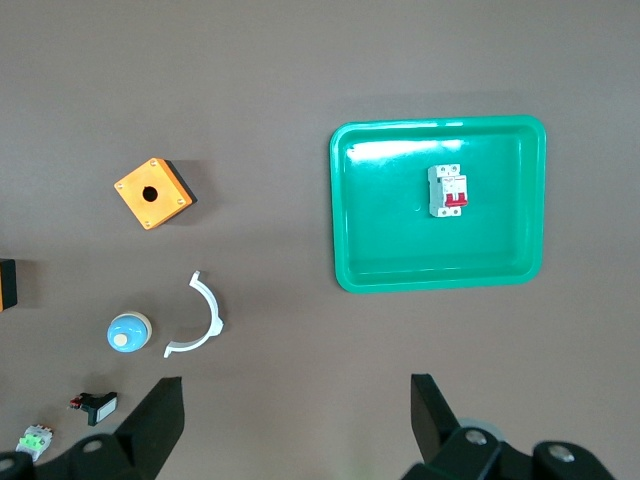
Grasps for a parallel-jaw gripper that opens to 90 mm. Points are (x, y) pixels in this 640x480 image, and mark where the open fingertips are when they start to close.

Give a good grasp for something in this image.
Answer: [[158, 156], [191, 209]]

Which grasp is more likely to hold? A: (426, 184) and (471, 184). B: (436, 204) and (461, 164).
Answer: A

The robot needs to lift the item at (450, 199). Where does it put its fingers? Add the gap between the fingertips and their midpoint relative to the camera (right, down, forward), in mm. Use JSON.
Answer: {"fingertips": [[426, 188], [470, 194]], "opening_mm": 67, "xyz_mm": [187, -75, 574]}

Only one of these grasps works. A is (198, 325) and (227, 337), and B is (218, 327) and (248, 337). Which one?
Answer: A

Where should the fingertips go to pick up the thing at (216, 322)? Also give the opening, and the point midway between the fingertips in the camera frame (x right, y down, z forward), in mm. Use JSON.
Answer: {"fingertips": [[204, 323], [227, 331]], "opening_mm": 39, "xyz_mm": [-175, 142, 635]}

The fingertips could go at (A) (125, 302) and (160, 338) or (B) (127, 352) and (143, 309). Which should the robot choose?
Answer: B

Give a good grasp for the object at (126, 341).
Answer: [[115, 311], [149, 347]]

